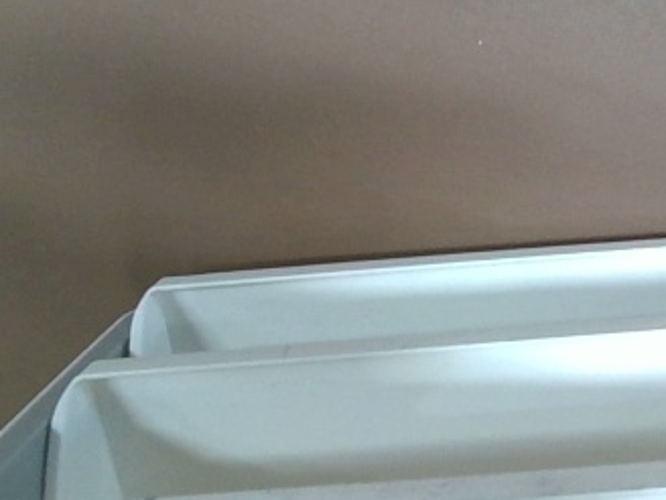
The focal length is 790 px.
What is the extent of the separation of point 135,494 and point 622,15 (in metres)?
0.24

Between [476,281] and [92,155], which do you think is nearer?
[476,281]

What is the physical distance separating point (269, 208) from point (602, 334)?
0.15 m

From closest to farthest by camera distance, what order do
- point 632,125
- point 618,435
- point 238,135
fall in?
point 618,435, point 632,125, point 238,135

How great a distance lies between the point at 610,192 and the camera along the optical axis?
1.003 feet

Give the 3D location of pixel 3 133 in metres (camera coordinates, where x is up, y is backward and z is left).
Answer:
(0.045, -0.333, 0.126)

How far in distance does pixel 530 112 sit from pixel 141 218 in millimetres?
163

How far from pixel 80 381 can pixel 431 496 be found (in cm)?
13.1

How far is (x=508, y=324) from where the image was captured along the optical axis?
30.8cm

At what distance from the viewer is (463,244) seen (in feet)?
1.05

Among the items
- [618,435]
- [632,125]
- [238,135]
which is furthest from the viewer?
[238,135]

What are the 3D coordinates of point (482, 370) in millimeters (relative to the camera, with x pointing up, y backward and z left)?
(-39, -248, -48)

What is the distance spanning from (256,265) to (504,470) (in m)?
0.14

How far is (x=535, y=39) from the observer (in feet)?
0.96

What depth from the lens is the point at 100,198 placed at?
0.34 metres

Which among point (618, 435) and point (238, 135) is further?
point (238, 135)

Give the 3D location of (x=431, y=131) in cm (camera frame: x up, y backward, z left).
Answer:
(4.6, -30.8, -3.9)

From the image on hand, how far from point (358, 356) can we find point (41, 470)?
3.92 inches

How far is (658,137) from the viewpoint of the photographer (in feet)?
0.97

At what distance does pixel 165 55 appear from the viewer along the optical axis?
0.31 meters

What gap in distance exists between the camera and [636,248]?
296 mm

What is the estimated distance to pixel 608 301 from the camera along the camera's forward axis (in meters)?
0.30
